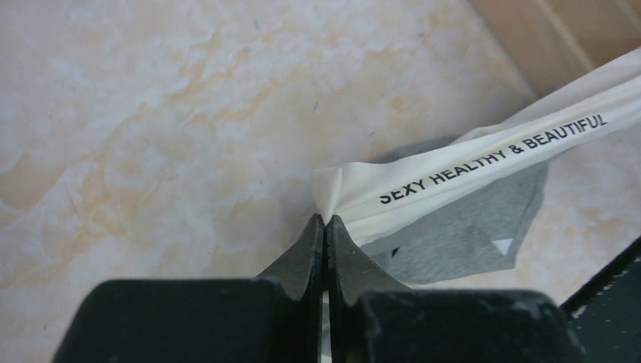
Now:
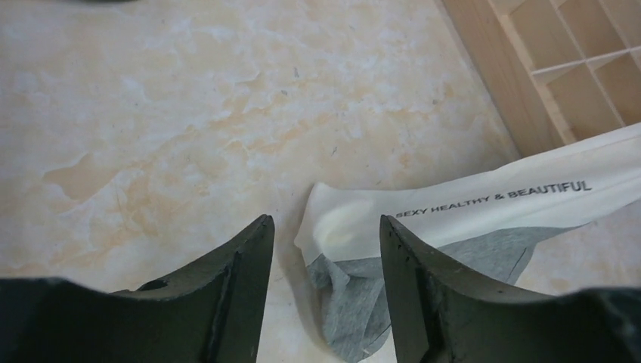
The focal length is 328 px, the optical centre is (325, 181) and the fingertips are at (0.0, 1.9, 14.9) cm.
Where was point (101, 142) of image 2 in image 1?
[38, 138]
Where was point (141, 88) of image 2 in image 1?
[76, 70]
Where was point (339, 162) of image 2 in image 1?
[323, 118]
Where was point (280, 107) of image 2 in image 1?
[244, 66]
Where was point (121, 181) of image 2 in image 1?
[71, 179]
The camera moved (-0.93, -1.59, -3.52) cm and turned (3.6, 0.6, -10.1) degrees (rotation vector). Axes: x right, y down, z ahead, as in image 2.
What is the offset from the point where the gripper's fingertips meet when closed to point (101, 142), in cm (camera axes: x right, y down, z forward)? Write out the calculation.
In image 1: (38, 138)
Lens distortion: small
Corrected for the turn = (38, 138) rotated by (-3.6, -0.6, 10.1) degrees = (45, 109)
Shift in x = 45 - 101 = -56 px
Pixels from centre = 45 - 325 = -280 px
Depth = (focal length * move right - pixels from centre * move ahead) / shift = (328 * (-0.93) - (-280) * (-3.52)) / (-56) = (-305.04 - 985.6) / (-56) = -1290.64 / (-56) = 23.0 cm
Right of the camera: about -16.0 cm
Down from the camera: about -2.8 cm
From the fingertips = (right, down, depth) - fingertips = (-16.0, -2.8, 23.0) - (0.0, 1.9, 14.9) = (-16.0, -4.7, 8.1) cm
Between the fingers? no
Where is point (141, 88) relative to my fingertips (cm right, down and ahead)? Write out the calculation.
In image 1: (76, 70)
Lens distortion: small
Corrected for the turn = (76, 70) rotated by (-3.6, -0.6, 10.1) degrees = (98, 50)
Shift in x = 98 - 141 = -43 px
Pixels from centre = 98 - 325 = -227 px
Depth = (focal length * move right - pixels from centre * move ahead) / shift = (328 * (-0.93) - (-227) * (-3.52)) / (-43) = (-305.04 - 799.04) / (-43) = -1104.08 / (-43) = 25.7 cm
Right of the camera: about -14.7 cm
Down from the camera: about -7.3 cm
From the fingertips = (right, down, depth) - fingertips = (-14.7, -7.3, 25.7) - (0.0, 1.9, 14.9) = (-14.7, -9.2, 10.8) cm
Between the fingers? no
